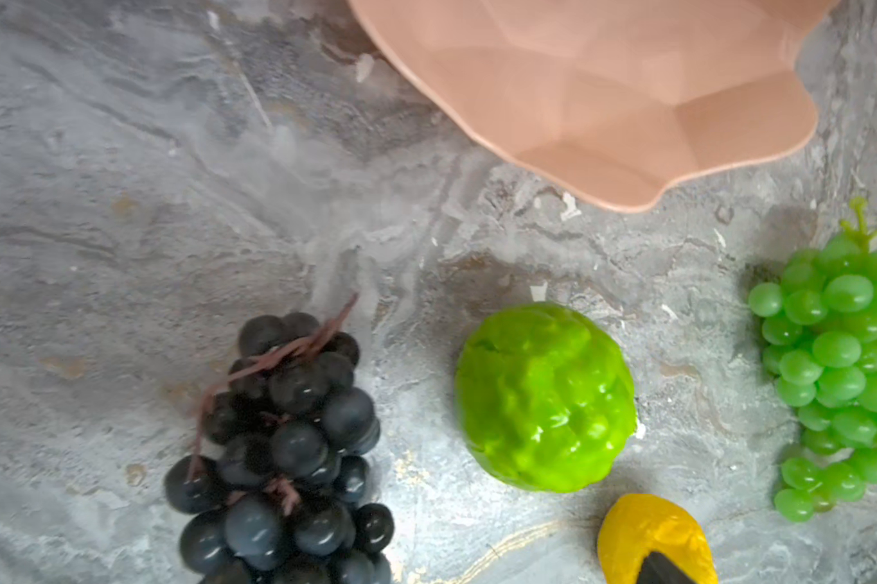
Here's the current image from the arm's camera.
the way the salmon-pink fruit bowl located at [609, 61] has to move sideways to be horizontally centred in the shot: left.
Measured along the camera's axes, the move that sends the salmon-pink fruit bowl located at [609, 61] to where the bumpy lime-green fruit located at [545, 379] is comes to 0.05 meters to the left, 0.14 meters down and 0.06 meters back.
